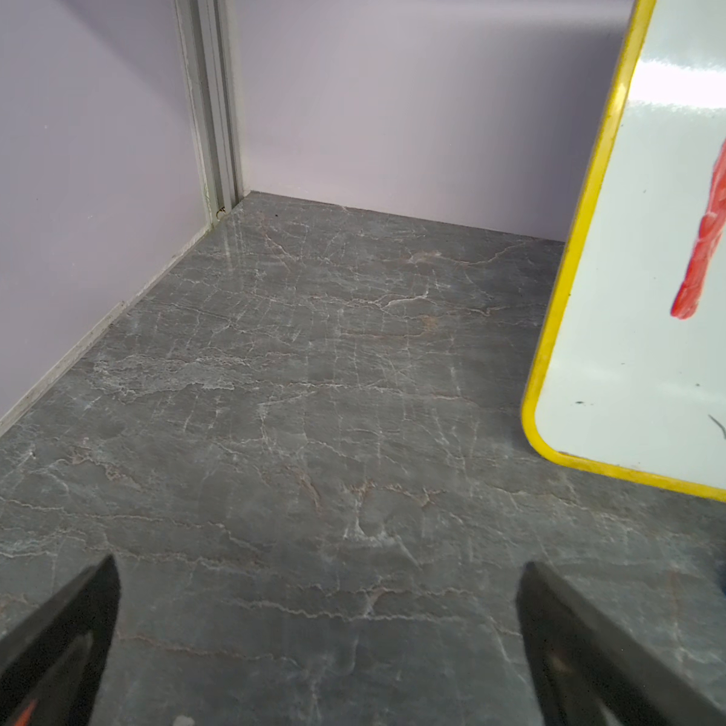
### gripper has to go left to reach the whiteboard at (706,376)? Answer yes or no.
No.

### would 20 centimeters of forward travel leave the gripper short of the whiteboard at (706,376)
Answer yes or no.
No.

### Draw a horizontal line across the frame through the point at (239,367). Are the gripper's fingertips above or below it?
Below.

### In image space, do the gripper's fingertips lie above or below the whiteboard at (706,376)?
Below.

